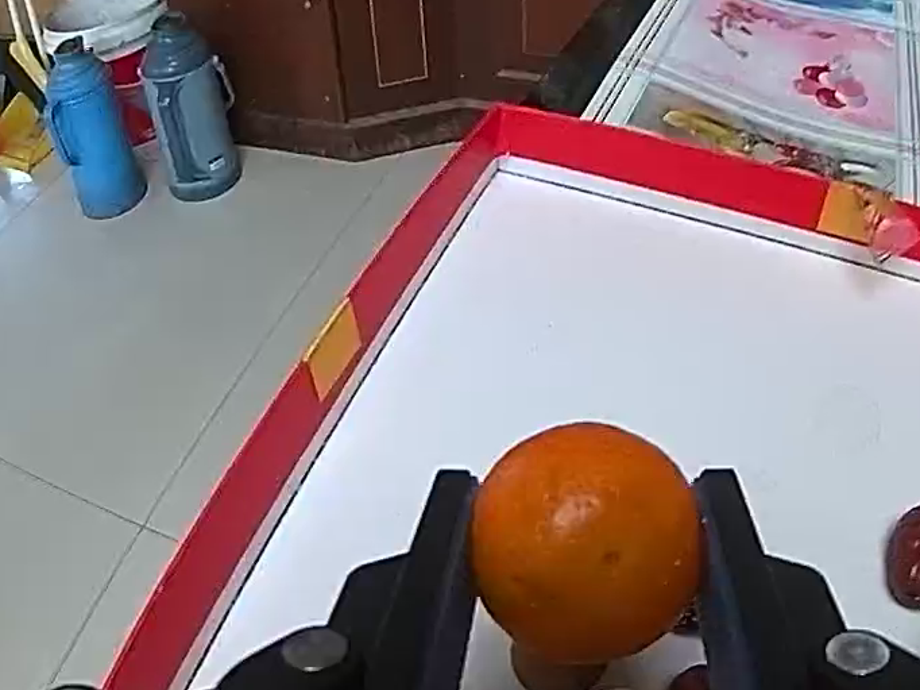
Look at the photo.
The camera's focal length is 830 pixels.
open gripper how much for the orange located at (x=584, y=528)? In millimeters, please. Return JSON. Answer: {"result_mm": 30}
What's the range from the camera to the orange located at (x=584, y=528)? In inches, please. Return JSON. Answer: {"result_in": 3.9}
